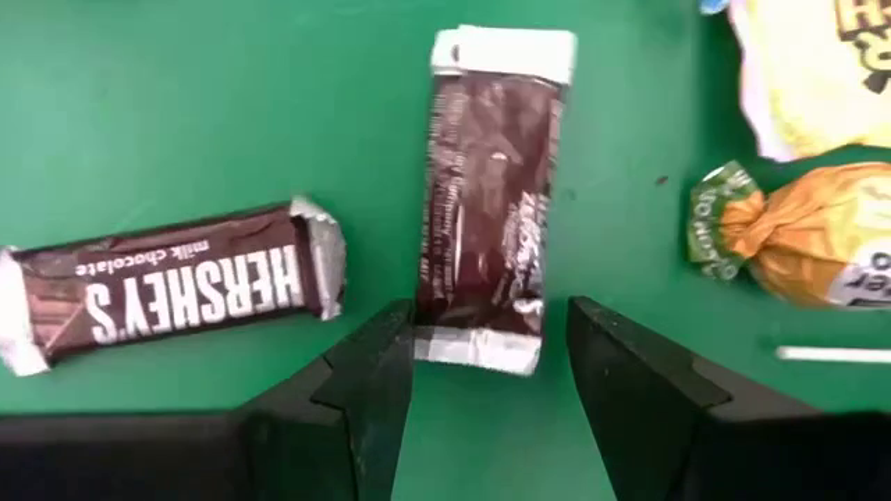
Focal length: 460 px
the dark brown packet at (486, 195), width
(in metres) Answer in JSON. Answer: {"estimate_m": 0.028}
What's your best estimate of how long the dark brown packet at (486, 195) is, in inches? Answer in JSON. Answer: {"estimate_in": 3.0}
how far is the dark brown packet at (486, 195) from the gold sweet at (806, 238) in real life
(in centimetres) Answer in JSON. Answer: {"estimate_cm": 6.7}
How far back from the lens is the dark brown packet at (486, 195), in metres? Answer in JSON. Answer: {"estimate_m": 0.100}
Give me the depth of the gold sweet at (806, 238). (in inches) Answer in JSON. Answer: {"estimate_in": 3.7}
